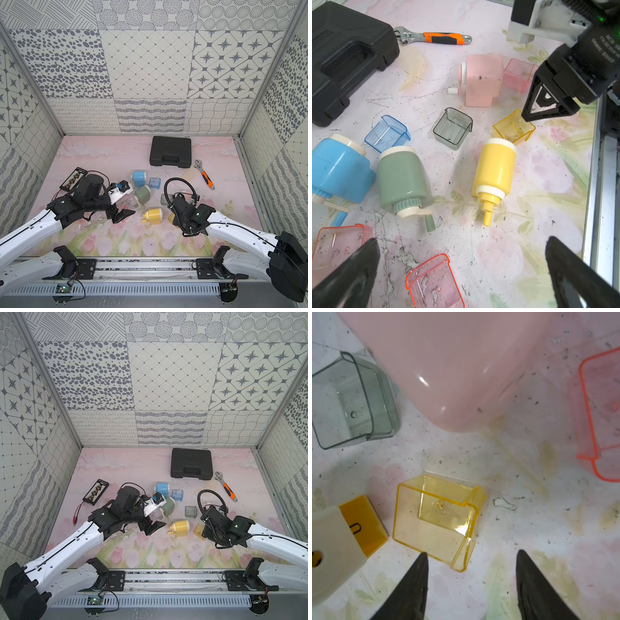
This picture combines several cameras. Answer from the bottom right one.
How far does the spot at 591,605 sit from the yellow tray at 437,522? Report lengths in cm.
=> 13.6 cm.
farther from camera: the spot at 330,532 than the yellow tray at 437,522? (Y/N)
=> N.
How far into the scene is the spot at 463,497, counting from the camera? Report lengths in cm.
=> 14.4 cm.
Less than 30 cm between the lens and the spot at 435,561? (Y/N)
=> Y.
Based on this photo, what's the distance between the spot at 491,465 and the spot at 330,532? Report lengths in cm.
=> 11.9 cm.
Looking at this photo, what's the depth of the spot at 574,403? Report lengths in cm.
=> 11.2 cm.
How far is the spot at 600,597 from the spot at 574,403? Report lengths in cm.
=> 13.8 cm.
